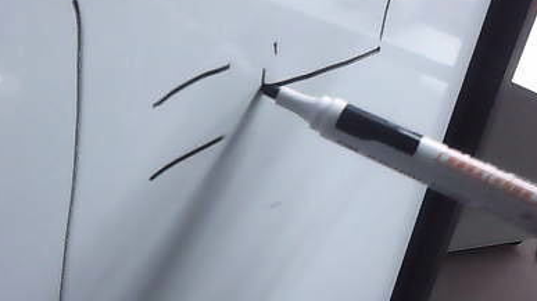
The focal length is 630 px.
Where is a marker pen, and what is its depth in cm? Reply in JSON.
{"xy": [454, 174], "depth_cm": 20.9}
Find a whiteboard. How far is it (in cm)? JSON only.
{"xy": [239, 271], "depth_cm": 28.3}
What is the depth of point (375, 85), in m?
0.298
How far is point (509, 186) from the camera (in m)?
0.204
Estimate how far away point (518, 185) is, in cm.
20.4
